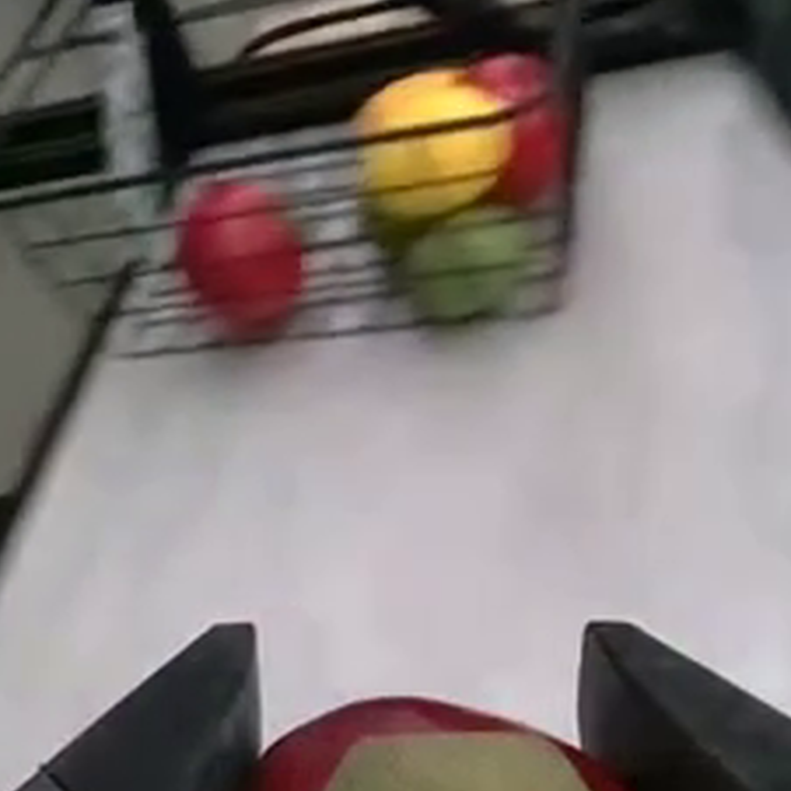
> To grasp the red apple at (243,253), what opening width is needed? Tell me briefly.
It measures about 5.8 cm.
